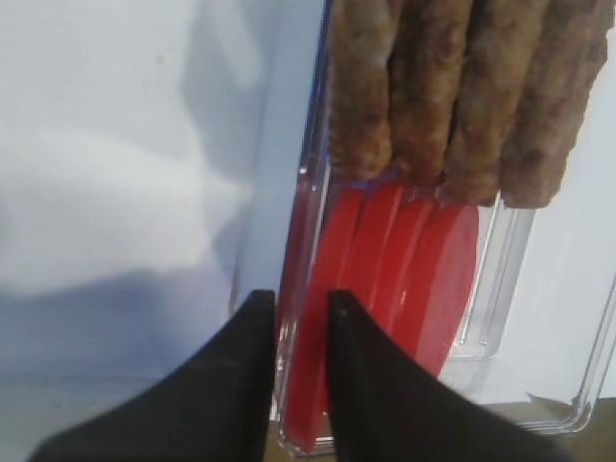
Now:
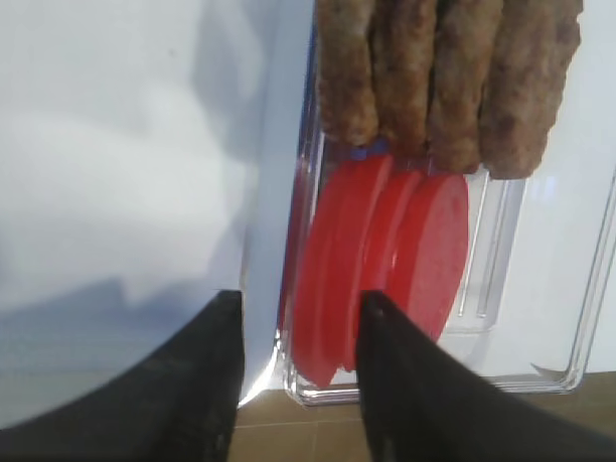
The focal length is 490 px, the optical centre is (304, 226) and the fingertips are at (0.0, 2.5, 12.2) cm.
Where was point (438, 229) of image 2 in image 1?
[449, 261]
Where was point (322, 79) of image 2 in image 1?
[333, 111]
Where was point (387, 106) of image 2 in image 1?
[403, 138]
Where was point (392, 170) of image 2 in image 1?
[401, 201]
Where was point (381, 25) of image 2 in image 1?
[404, 51]
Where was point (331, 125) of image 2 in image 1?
[341, 160]
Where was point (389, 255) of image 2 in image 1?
[400, 288]
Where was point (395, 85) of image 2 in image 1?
[414, 117]
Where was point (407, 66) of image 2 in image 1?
[430, 98]
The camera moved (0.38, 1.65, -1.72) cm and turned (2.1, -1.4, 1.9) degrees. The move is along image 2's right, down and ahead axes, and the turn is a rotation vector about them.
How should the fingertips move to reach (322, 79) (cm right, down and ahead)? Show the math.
In image 1: (333, 111)
Lens distortion: small
With the camera's turn undone = (333, 111) rotated by (-2.1, 1.4, -1.9) degrees = (341, 129)
Disparity in y = 129 - 79 = 50 px
Pixels from centre = 129 - 226 = -97 px
Depth = (focal length · move down - pixels from centre · move ahead) / disparity = (490 · 1.65 - (-97) · (-1.72)) / 50 = (808.5 - 166.84) / 50 = 641.66 / 50 = 12.8 cm
Right of the camera = (x - centre x) · depth / focal length = (322 - 304) · 12.8 / 490 = 0.5 cm
Down from the camera = (y - centre y) · depth / focal length = (79 - 226) · 12.8 / 490 = -3.8 cm
From the fingertips = (right, down, depth) - fingertips = (0.5, -3.8, 12.8) - (0.0, 2.5, 12.2) = (0.5, -6.3, 0.6) cm
Is that point where the fingertips would close? no
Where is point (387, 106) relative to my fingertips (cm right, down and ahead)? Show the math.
In image 1: (403, 138)
Lens distortion: small
With the camera's turn undone = (403, 138) rotated by (-2.1, 1.4, -1.9) degrees = (412, 153)
Disparity in y = 153 - 106 = 47 px
Pixels from centre = 153 - 226 = -73 px
Depth = (focal length · move down - pixels from centre · move ahead) / disparity = (490 · 1.65 - (-73) · (-1.72)) / 47 = (808.5 - 125.56) / 47 = 682.94 / 47 = 14.5 cm
Right of the camera = (x - centre x) · depth / focal length = (387 - 304) · 14.5 / 490 = 2.5 cm
Down from the camera = (y - centre y) · depth / focal length = (106 - 226) · 14.5 / 490 = -3.6 cm
From the fingertips = (right, down, depth) - fingertips = (2.5, -3.6, 14.5) - (0.0, 2.5, 12.2) = (2.5, -6.1, 2.3) cm
Is that point where the fingertips would close? no
